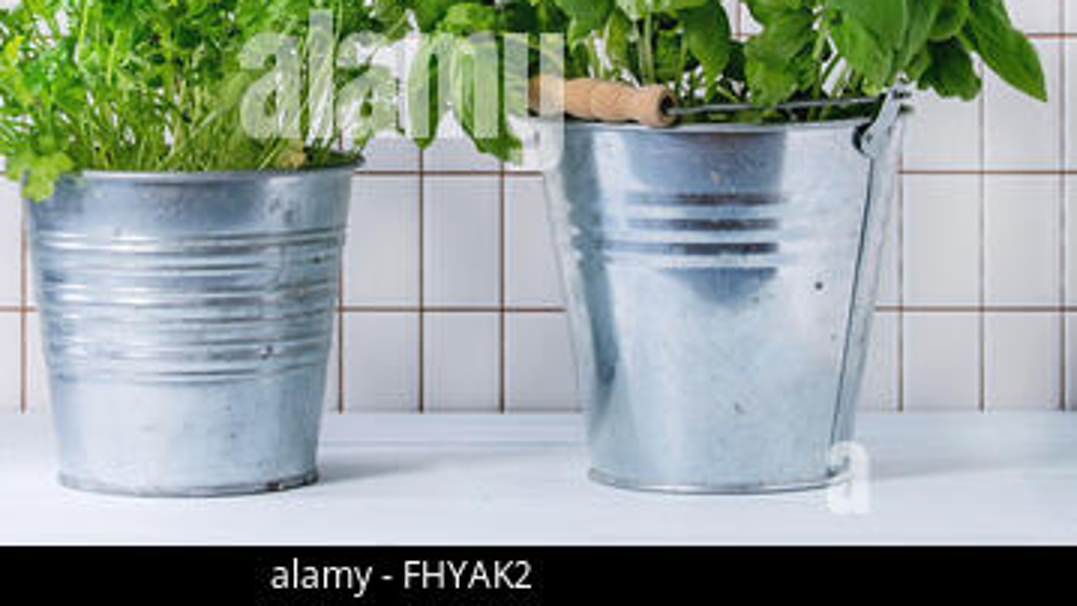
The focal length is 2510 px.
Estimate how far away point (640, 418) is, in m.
1.119
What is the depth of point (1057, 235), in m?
1.333
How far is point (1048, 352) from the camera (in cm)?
133.4
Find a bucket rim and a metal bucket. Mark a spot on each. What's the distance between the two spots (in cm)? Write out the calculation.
Bucket rim: at (715, 127), depth: about 107.8 cm
Metal bucket: at (721, 295), depth: about 108.9 cm
Gap in the image plane: about 7.3 cm
Depth gap = 108.9 - 107.8 = 1.1 cm
Straight-line distance = sqrt(gap in the image plane^2 + depth gap^2) = sqrt(7.3^2 + 1.1^2) = 7.4 cm
